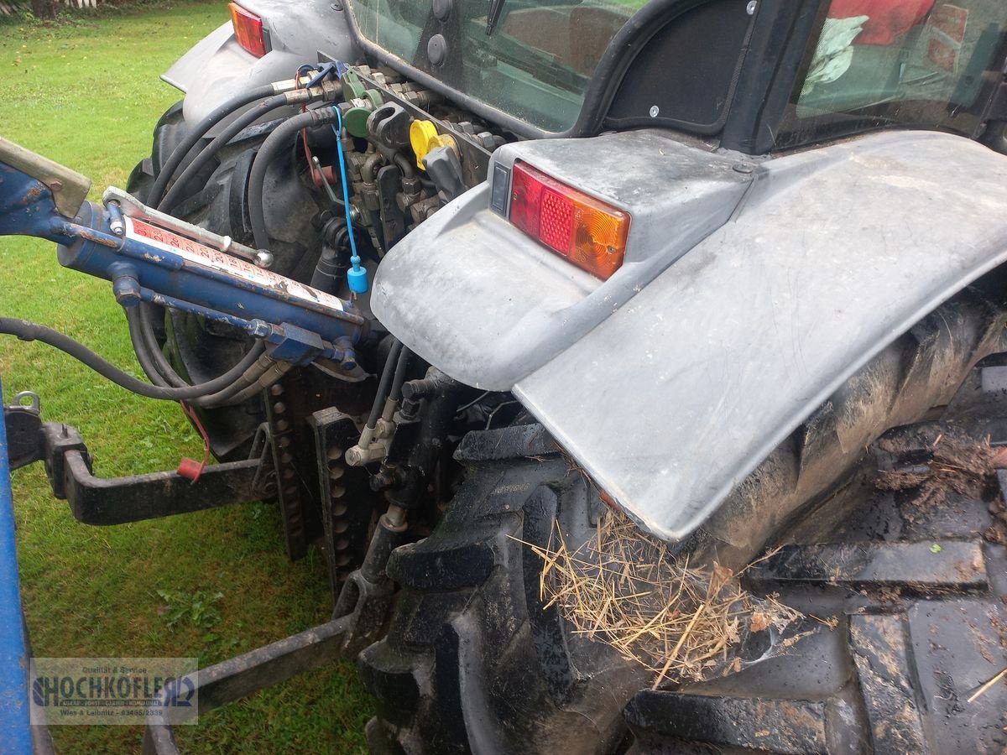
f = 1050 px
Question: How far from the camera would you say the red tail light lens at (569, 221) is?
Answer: 128.4 centimeters, roughly.

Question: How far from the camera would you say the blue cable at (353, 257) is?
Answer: 192.0 centimeters, roughly.

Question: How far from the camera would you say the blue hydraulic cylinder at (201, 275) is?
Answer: 163.9 centimeters, roughly.

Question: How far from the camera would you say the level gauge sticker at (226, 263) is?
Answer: 168.7 centimeters, roughly.

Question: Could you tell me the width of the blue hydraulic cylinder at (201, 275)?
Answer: Something like 8.8 centimeters.

